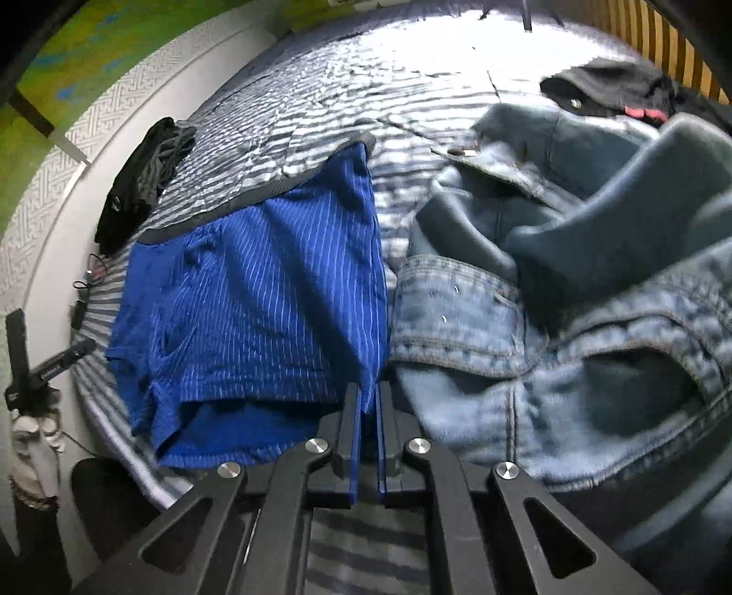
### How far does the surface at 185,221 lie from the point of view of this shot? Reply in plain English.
Roughly 0.300 meters from the viewpoint.

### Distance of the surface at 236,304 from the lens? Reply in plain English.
Somewhere near 0.190 meters.

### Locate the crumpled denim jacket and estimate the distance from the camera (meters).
572,321, 0.096 meters

